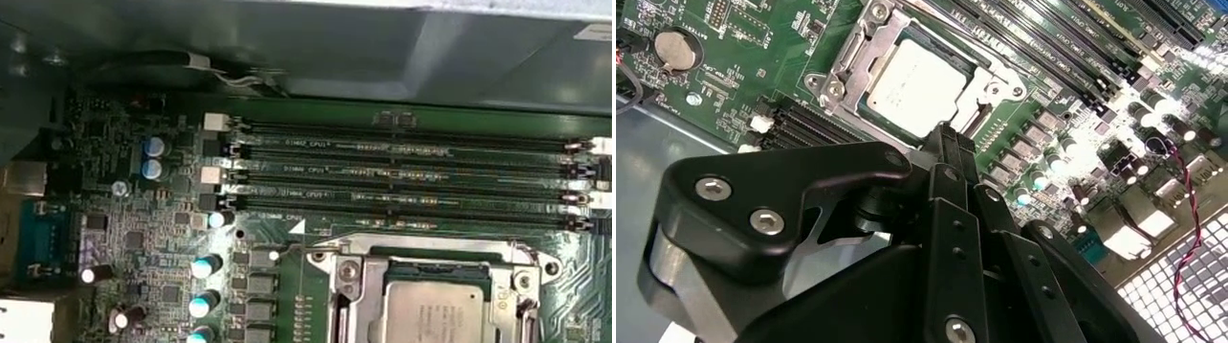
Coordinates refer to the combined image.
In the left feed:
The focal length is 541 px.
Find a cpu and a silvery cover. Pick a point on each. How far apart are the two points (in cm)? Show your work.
Cpu: at (433, 317), depth ≈ 20.7 cm
Silvery cover: at (524, 315), depth ≈ 20.9 cm
Gap in the image plane ≈ 3.6 cm
Depth gap = 20.9 − 20.7 = 0.2 cm
Straight-line distance = √(gap in the image plane² + depth gap²) = √(3.6² + 0.2²) = 3.6 cm
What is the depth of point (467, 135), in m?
0.22
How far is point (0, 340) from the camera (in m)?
0.18
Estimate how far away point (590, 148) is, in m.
0.20
